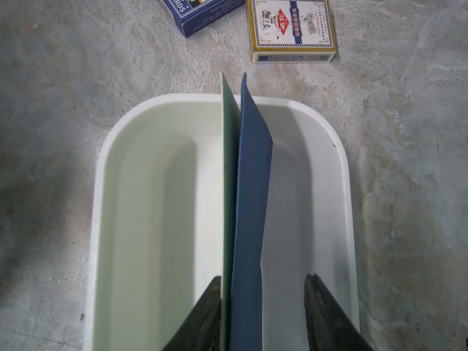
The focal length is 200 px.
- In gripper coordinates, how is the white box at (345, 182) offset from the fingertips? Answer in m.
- 0.060 metres right / 0.017 metres up / 0.066 metres forward.
